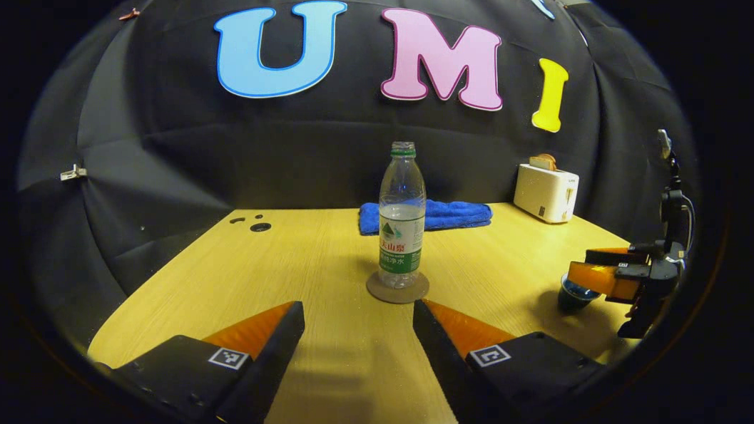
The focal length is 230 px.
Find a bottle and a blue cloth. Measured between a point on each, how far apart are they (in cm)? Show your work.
Bottle: at (402, 194), depth ≈ 26.8 cm
Blue cloth: at (456, 214), depth ≈ 53.0 cm
Difference in the image plane ≈ 21.0 cm
Depth difference = 53.0 − 26.8 = 26.2 cm
Total distance = √(difference in the image plane² + depth difference²) = √(21.0² + 26.2²) = 33.6 cm
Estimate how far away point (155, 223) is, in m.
0.488
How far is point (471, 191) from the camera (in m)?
0.634
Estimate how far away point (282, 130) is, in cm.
50.2
